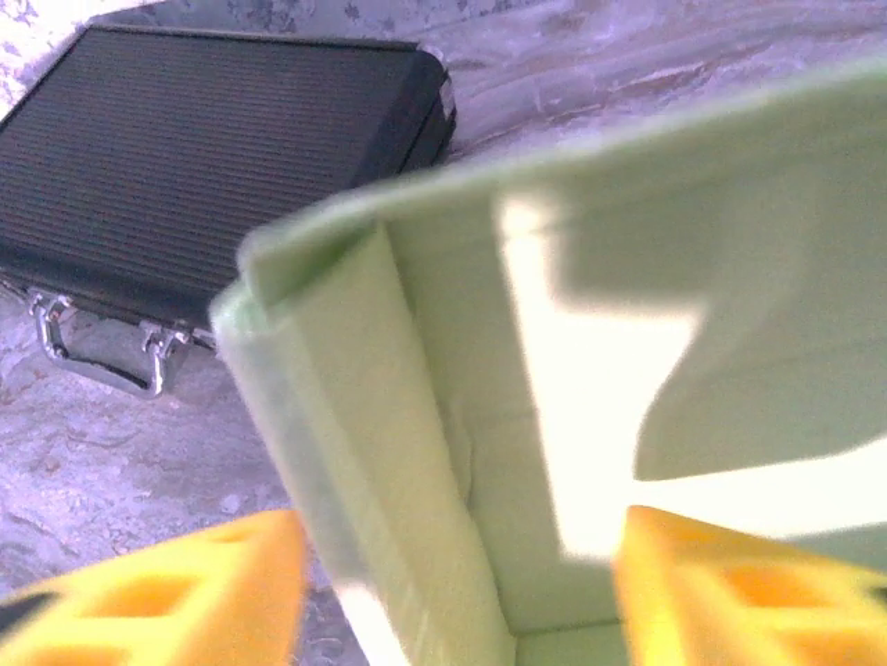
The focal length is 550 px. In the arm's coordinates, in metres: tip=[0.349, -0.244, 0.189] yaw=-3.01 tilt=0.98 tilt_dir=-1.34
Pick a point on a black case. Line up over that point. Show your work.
Black case: at (158, 144)
Where the gripper would land: (503, 590)
Gap right in the image ≈ -0.196 m
Gap up in the image ≈ 0.243 m
Image right, in the arm's axes = (cos(yaw), sin(yaw)) = (cos(-3.01), sin(-3.01)) = (-0.991, -0.131)
Image up, in the arm's axes = (-sin(yaw), cos(yaw)) = (0.131, -0.991)
Move = gap right * image right + gap up * image up = -0.196 * (-0.991, -0.131) + 0.243 * (0.131, -0.991) = (0.226, -0.215) m
Goal = tip + move = (0.349, -0.244) + (0.226, -0.215) = (0.575, -0.459) m
Distance to move = sqrt(0.226^2 + (-0.215)^2) = 0.312 m
Lined up already (within 0.02 m)? 0.312 >= 0.02, so no
